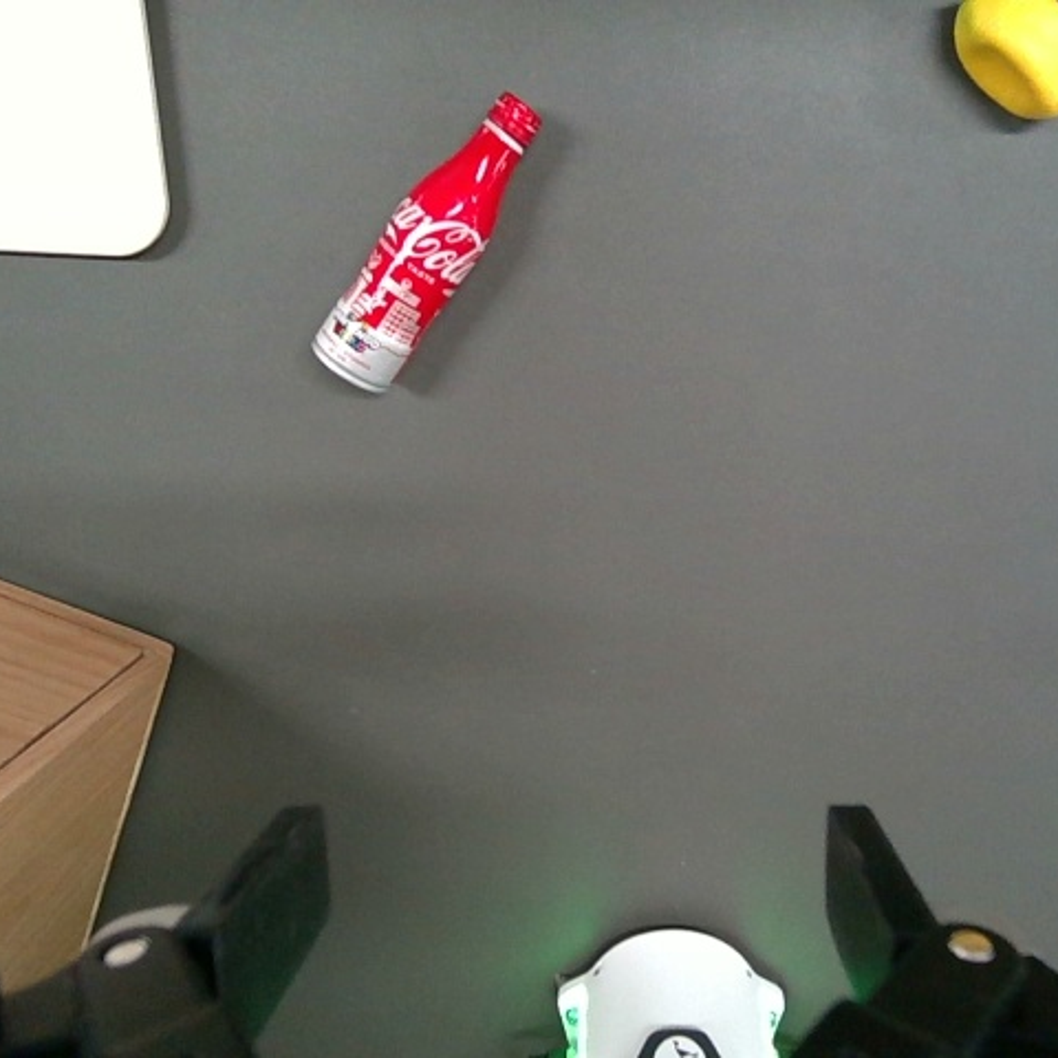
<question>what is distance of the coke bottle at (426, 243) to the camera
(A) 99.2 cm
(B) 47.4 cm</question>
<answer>B</answer>
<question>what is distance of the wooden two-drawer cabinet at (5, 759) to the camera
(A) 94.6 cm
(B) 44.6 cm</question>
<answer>B</answer>
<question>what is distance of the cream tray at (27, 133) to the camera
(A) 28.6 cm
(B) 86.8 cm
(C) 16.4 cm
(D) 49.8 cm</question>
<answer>D</answer>
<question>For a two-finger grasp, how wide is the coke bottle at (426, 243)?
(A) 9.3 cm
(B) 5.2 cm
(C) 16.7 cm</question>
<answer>B</answer>
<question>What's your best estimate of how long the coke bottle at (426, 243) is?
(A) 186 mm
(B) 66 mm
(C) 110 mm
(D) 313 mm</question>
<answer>A</answer>
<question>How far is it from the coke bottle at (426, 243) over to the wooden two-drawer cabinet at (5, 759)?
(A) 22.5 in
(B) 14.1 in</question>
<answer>B</answer>
